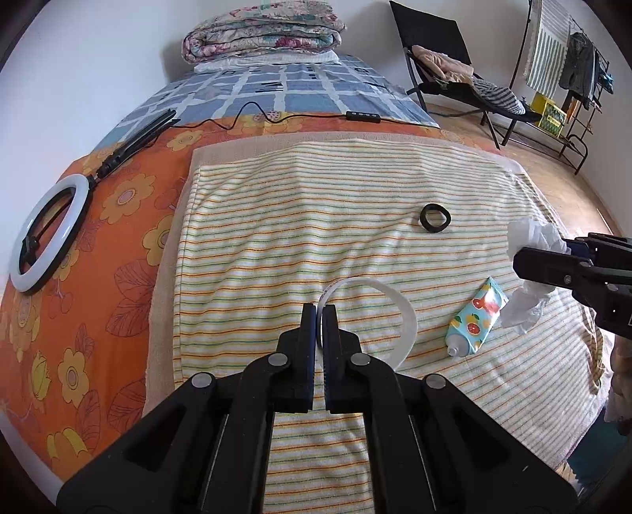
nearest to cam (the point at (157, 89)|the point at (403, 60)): the point at (157, 89)
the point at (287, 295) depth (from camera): 0.186 m
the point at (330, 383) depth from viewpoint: 0.070 m
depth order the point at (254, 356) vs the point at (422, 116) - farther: the point at (422, 116)
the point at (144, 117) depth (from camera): 0.514 m
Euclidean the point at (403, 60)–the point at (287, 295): 1.767 m
